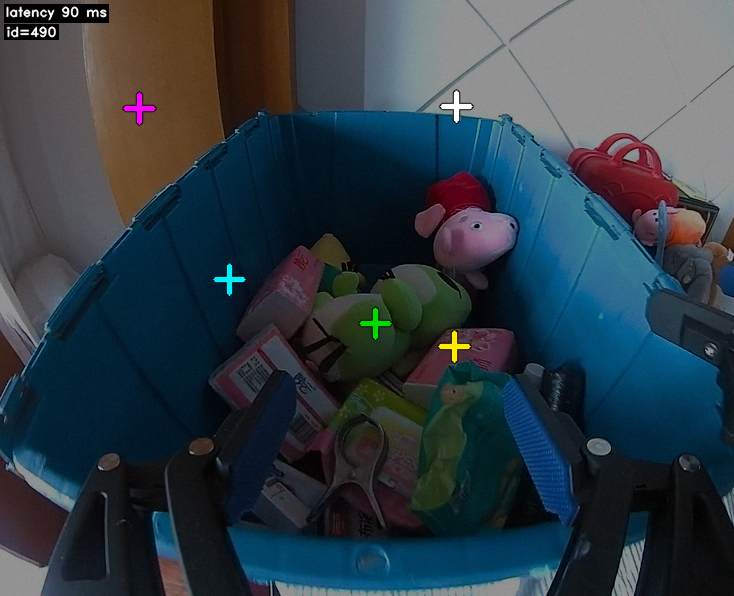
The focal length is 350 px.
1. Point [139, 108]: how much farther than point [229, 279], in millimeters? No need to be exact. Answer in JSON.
{"estimate_mm": 95}
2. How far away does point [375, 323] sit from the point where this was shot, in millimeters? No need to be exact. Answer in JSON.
{"estimate_mm": 337}
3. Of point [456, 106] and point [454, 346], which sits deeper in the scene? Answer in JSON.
{"estimate": "point [456, 106]"}
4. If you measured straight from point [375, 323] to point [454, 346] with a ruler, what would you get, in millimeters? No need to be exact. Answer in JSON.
{"estimate_mm": 90}
